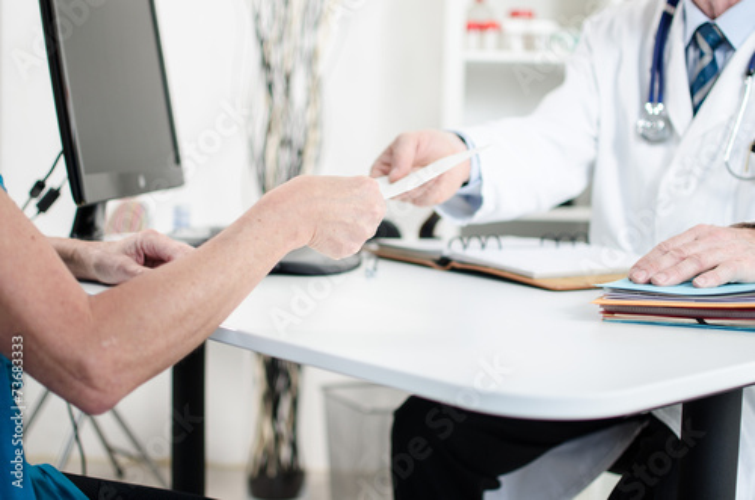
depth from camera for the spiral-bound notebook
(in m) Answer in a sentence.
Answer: The z-distance from the camera to the spiral-bound notebook is 1.73 metres.
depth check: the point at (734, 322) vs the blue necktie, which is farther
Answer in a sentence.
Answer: Of the two, the point at (734, 322) and the blue necktie, the farther is the blue necktie.
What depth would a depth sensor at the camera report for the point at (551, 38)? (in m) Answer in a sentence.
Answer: The point at (551, 38) appears at a camera distance of 2.83 metres.
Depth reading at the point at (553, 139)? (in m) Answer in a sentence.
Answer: The camera sees the point at (553, 139) at a depth of 2.15 metres.
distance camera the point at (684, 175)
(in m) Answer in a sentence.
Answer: The estimated depth of the point at (684, 175) from the camera is 1.96 metres.
